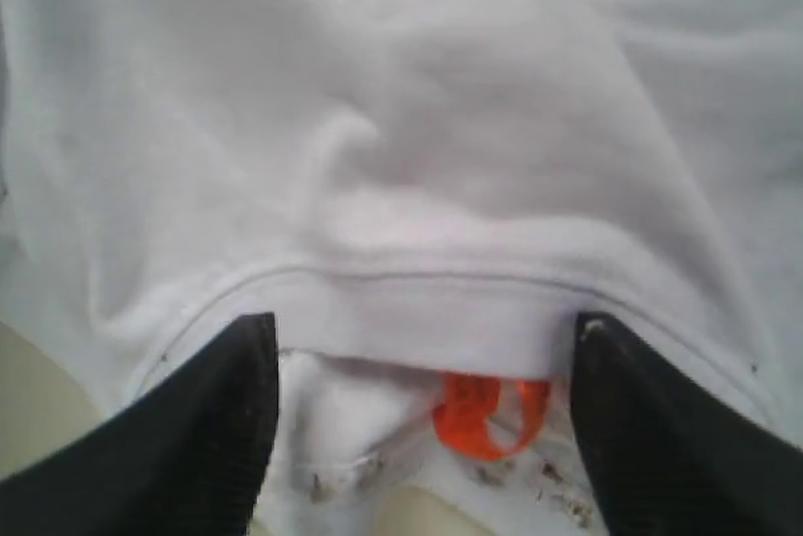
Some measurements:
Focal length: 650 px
**How far does the orange tag at x=472, y=396 sit to either side of the jaws (metres)? A rough figure will do. Leave out the unit. Positive means right.**
0.01

**Estimate the camera's range to the orange tag at x=472, y=396. Measure in metres. A rough figure will do. Leave out the unit.**
0.14

**What is the vertical displacement of the orange tag at x=472, y=396 from the gripper axis in the end effector's frame (metres)? A rough figure will do. Leave out the unit. Use signs: + is down.**
0.02

